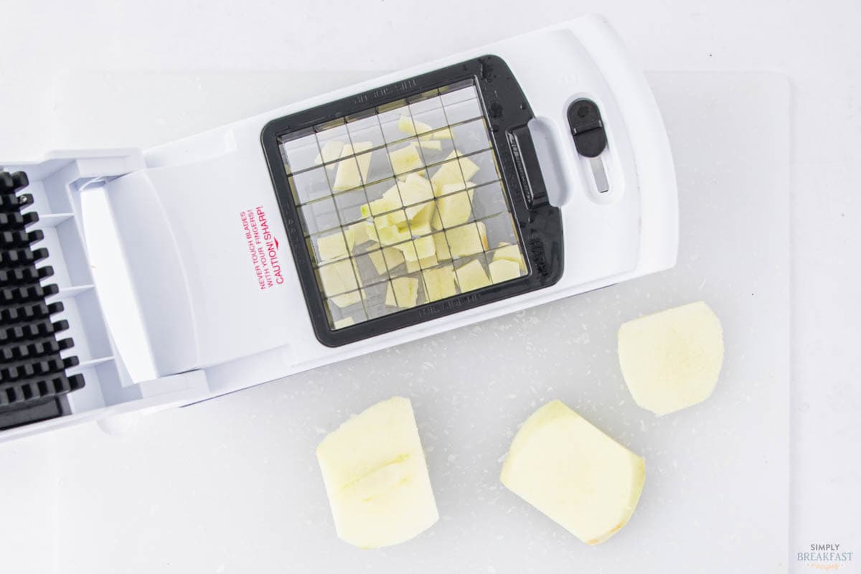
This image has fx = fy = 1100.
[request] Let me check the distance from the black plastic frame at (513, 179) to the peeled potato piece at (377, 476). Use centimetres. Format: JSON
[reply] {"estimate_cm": 15.1}
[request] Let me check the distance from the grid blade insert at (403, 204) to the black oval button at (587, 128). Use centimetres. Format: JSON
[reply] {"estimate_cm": 8.5}
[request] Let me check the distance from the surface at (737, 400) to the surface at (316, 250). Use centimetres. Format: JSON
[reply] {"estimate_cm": 22.1}
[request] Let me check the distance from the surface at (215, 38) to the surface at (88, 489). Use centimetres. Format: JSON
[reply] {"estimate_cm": 22.7}
